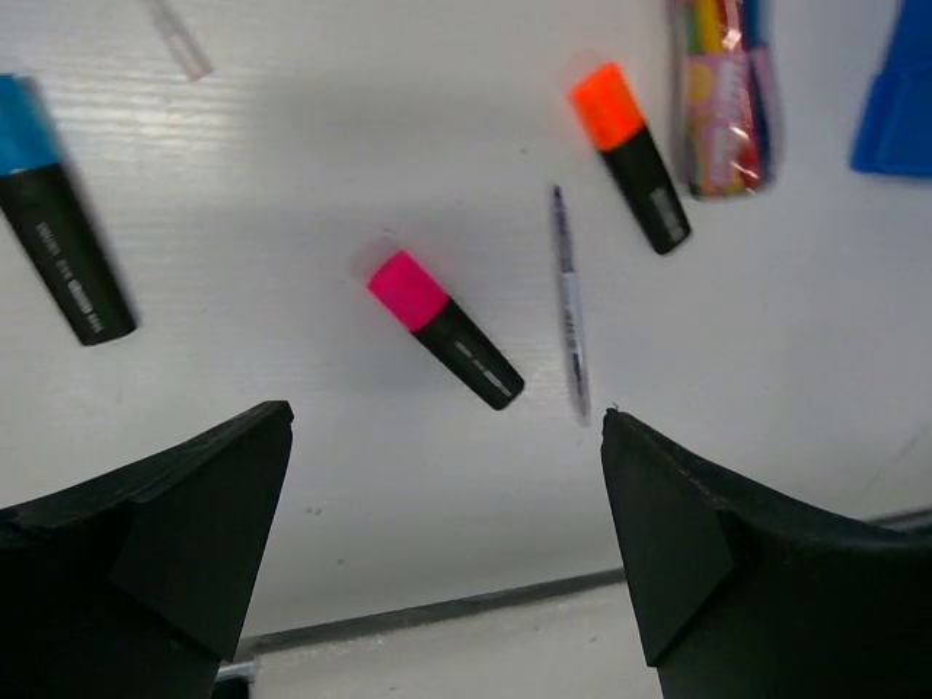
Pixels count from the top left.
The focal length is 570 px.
(1) Which way, and how far, should the hand shift sideways to be centered on the pen at (571, 302)?
Solution: 0.064 metres to the right
(2) left/right distance from the fingertips to the blue-capped highlighter at (40, 204)
Solution: 0.159 metres to the left
(3) my fingertips and the pink highlighter at (405, 290): how far apart?
Solution: 0.136 metres
(4) How far should the end effector advance along its axis to be level with the pen at (571, 302)?
Solution: 0.145 metres
